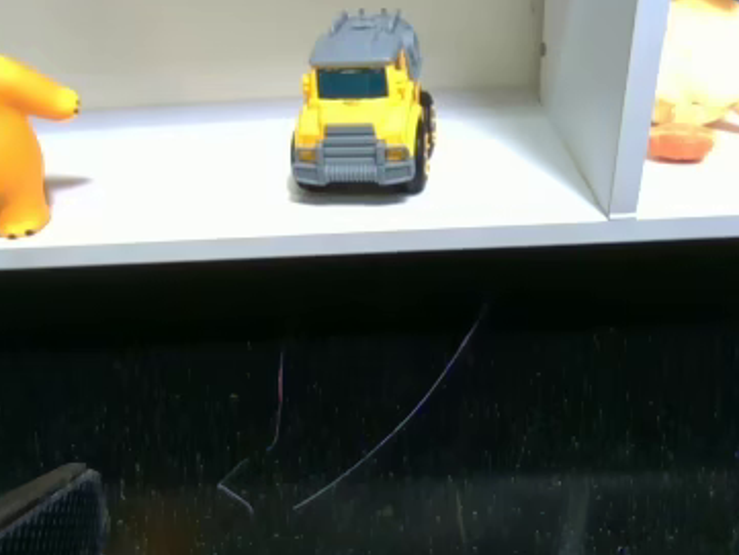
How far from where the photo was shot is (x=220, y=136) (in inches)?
16.12

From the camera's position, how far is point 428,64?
44.8 cm

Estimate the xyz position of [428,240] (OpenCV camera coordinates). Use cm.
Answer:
(2.7, -1.7, 30.4)

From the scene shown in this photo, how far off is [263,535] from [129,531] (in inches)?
2.31

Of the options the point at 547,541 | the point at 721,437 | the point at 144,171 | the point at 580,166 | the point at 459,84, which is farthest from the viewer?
the point at 459,84

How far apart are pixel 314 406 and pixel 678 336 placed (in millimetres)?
212

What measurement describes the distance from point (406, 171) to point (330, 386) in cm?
12.4

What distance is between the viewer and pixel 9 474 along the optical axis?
12.52 inches

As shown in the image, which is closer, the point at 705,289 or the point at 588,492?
the point at 588,492

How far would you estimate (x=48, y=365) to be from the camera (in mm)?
394

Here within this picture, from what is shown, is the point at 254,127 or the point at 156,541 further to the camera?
the point at 254,127

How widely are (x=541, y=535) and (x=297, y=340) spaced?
0.186m

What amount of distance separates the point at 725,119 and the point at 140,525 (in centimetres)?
37.8

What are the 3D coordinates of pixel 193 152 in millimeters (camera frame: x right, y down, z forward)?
(-101, -72, 389)

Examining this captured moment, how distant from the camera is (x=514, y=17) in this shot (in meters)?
0.431

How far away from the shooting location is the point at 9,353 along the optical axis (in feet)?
1.337

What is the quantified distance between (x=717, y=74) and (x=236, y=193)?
0.858ft

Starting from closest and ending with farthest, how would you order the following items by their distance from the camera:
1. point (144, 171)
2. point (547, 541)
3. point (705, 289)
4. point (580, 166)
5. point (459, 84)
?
point (547, 541)
point (580, 166)
point (144, 171)
point (705, 289)
point (459, 84)

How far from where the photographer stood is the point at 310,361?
380 millimetres

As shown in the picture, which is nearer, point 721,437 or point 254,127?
point 721,437

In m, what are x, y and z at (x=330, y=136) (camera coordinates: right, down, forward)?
(-0.018, -0.065, 0.310)

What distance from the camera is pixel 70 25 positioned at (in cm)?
44.3

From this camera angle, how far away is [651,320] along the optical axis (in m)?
0.389
